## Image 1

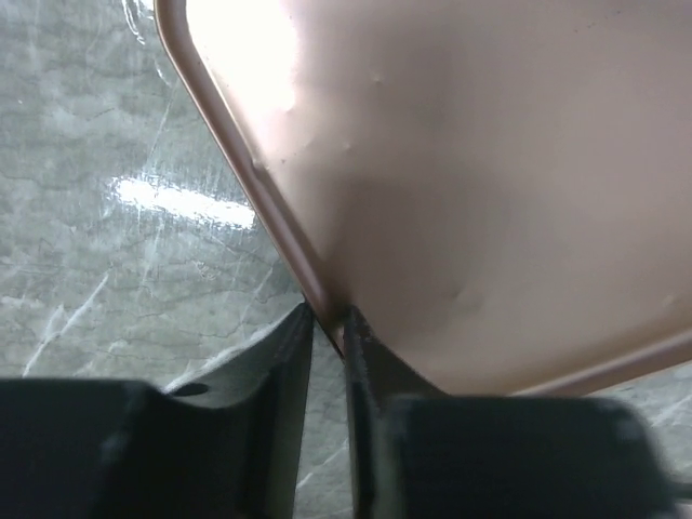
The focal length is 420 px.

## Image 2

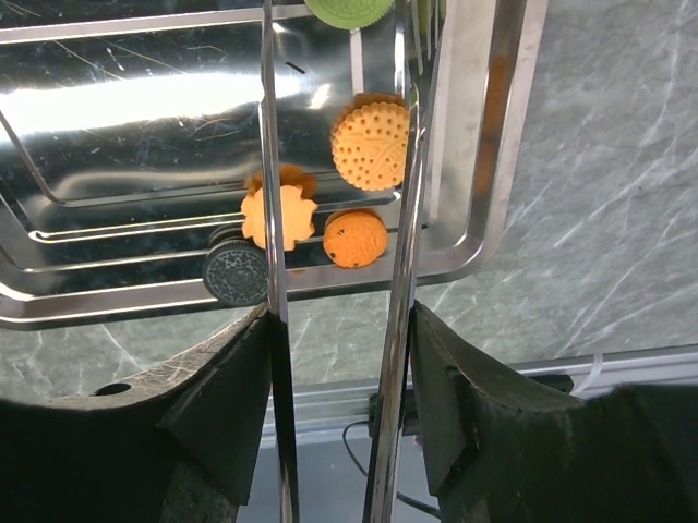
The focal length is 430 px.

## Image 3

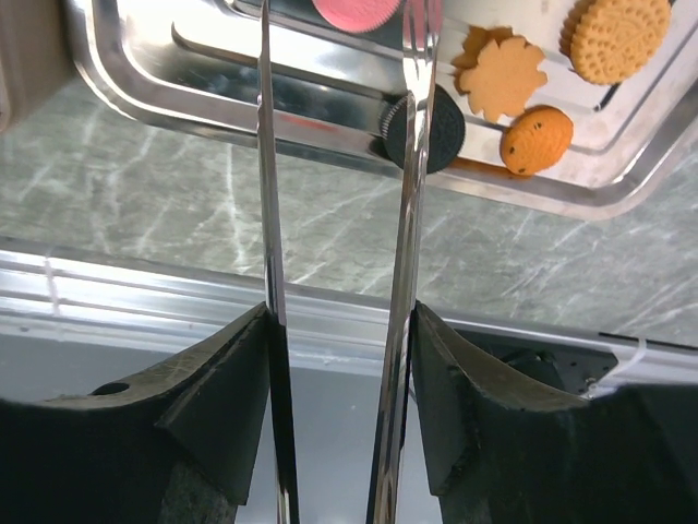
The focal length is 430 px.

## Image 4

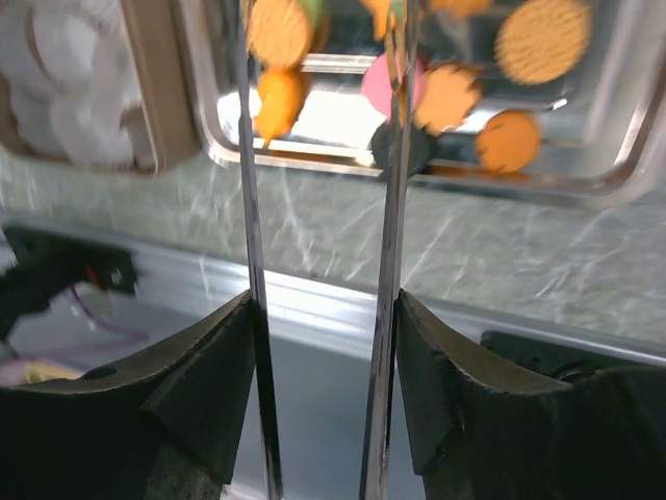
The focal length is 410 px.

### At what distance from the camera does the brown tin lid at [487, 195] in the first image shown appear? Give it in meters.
The depth is 0.14 m.

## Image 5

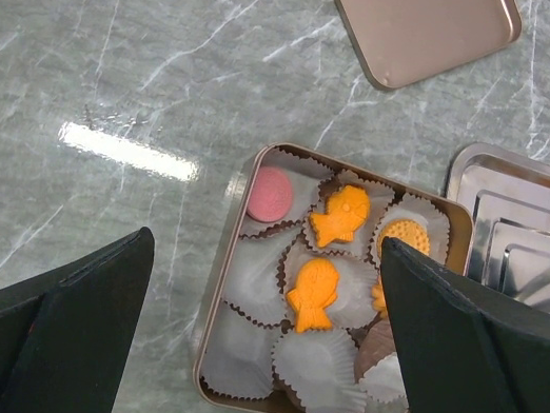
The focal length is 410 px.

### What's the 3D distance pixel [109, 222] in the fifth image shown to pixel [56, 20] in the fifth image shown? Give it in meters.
Straight line: 0.16 m.

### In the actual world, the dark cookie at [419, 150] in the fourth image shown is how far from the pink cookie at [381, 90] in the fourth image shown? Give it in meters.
Around 0.05 m.

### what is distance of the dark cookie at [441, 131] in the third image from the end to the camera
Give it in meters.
Roughly 0.24 m from the viewpoint.

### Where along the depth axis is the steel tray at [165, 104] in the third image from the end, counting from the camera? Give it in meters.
0.22 m, roughly.

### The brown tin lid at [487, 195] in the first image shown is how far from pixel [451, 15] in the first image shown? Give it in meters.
Roughly 0.05 m in a straight line.

